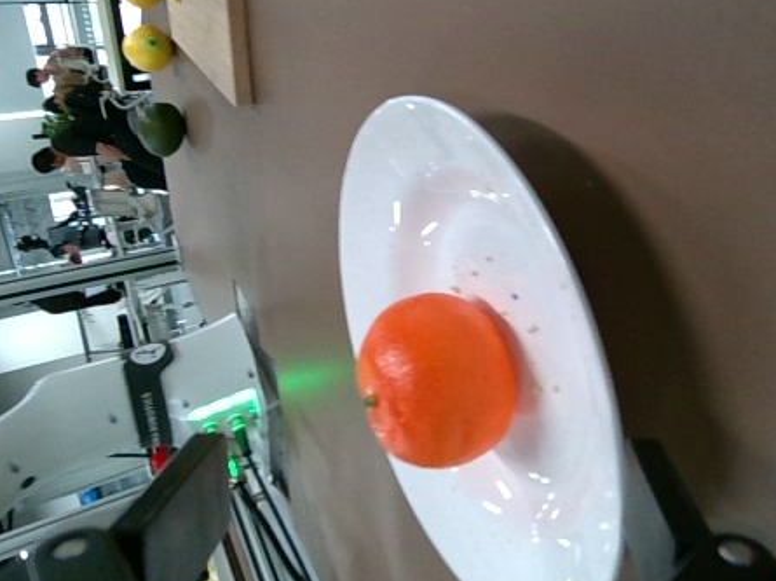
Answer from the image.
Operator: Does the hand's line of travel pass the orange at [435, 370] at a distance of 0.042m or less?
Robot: Yes
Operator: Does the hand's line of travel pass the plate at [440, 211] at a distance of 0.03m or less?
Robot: No
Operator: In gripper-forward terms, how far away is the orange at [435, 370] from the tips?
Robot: 0.103m
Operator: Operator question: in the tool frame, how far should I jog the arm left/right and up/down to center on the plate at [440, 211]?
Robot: Left 0.005m and up 0.040m
